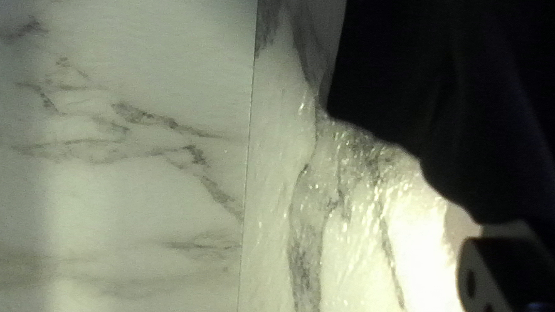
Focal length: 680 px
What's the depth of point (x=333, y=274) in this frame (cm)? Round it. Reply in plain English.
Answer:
In camera coordinates, point (x=333, y=274) has a depth of 33 cm.
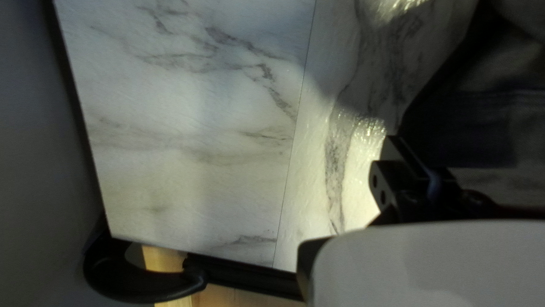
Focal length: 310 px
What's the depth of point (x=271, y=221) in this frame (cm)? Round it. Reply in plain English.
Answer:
In camera coordinates, point (x=271, y=221) has a depth of 26 cm.
